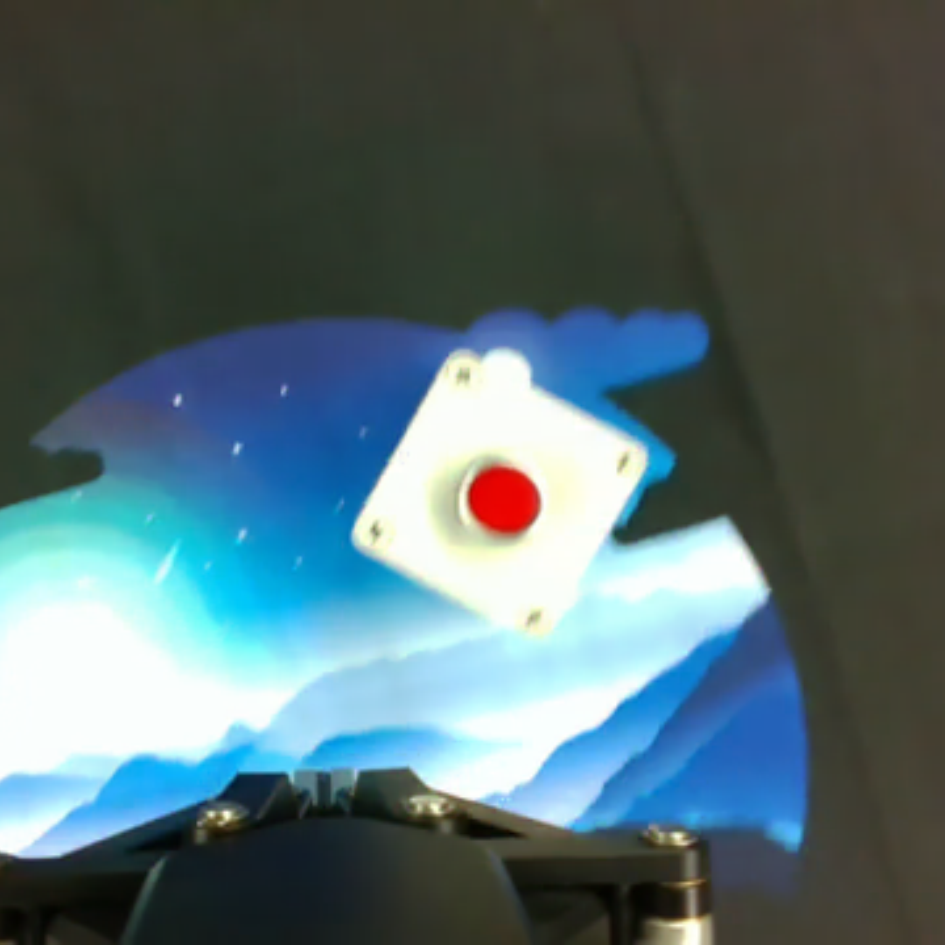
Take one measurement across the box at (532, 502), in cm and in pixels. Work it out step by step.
Actual size ≈ 7.3 cm
Opposite edges: (406, 433), (601, 541)
Apparent size = sqrt((601 - 406)^2 + (541 - 433)^2) = 223 px
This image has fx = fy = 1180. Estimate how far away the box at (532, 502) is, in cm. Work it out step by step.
Distance = focal length * actual size / apparent size = 1180 * 7.3 / 223 = 38.6 cm
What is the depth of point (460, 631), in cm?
47.2
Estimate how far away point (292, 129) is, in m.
0.466
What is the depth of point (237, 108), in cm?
46.6
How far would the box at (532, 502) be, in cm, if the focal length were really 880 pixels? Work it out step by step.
Distance = focal length * actual size / apparent size = 880 * 7.3 / 223 = 28.8 cm
